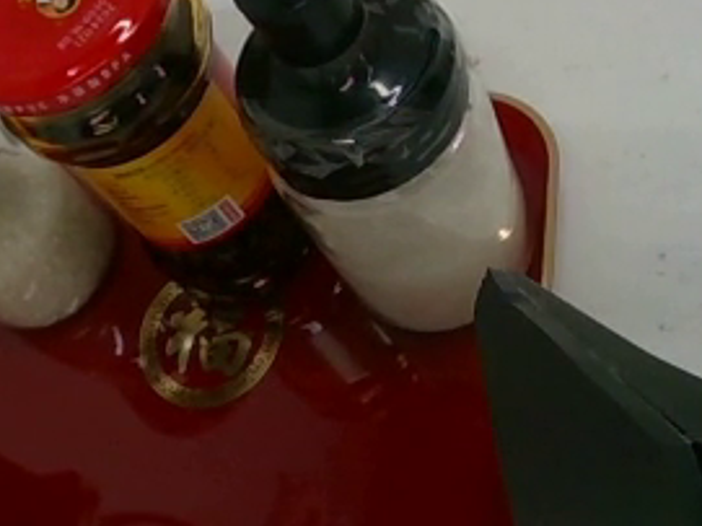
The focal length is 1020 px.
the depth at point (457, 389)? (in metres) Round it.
0.32

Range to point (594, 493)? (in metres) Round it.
0.10

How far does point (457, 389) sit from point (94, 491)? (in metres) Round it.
0.13

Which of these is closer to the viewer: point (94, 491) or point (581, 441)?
point (581, 441)

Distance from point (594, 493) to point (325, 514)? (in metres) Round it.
0.22

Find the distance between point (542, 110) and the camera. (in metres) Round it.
0.36

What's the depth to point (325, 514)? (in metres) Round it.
0.32

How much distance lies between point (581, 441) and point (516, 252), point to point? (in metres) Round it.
0.21

